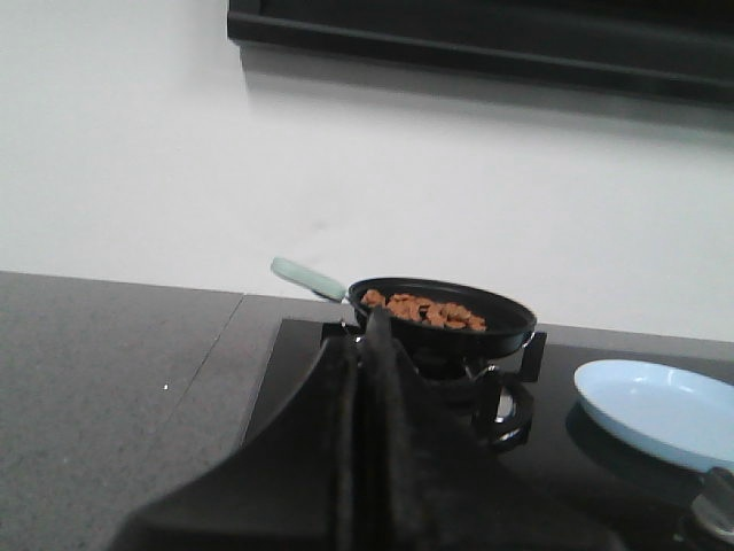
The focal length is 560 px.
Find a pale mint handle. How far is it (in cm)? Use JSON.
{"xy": [289, 270], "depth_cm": 41.9}
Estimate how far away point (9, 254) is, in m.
0.732
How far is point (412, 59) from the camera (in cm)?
63.0
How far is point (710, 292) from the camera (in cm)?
79.8
